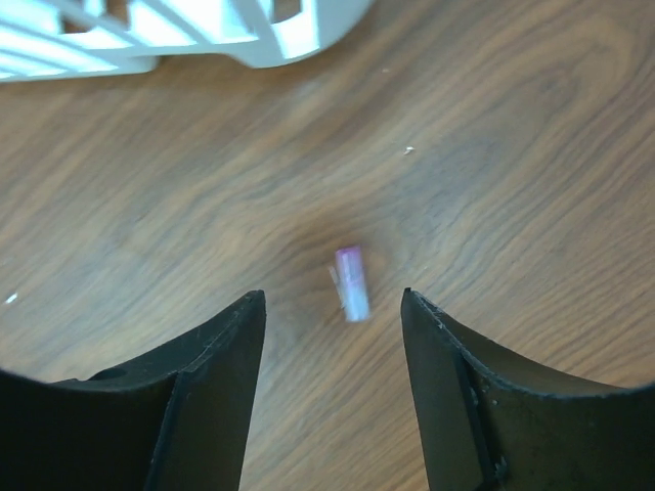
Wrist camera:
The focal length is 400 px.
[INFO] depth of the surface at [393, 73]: 8 in.
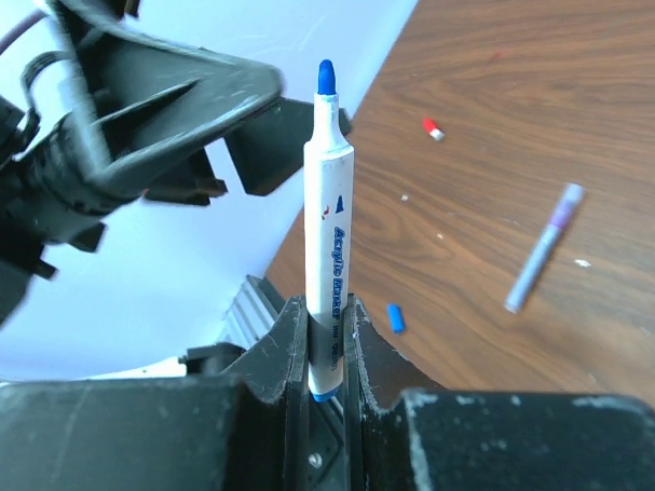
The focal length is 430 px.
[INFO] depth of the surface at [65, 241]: 11 in.
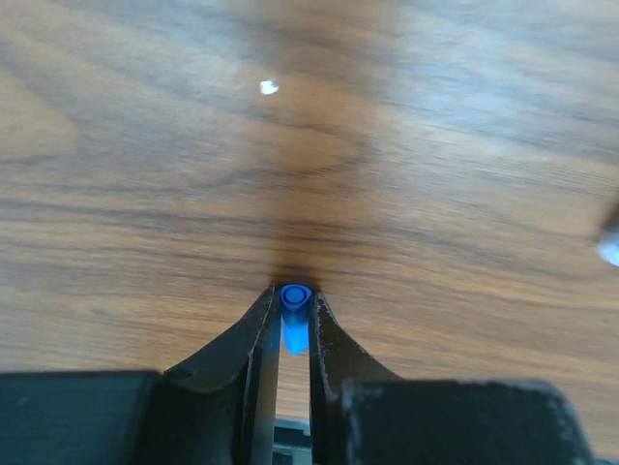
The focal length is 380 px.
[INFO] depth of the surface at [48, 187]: 5 in.
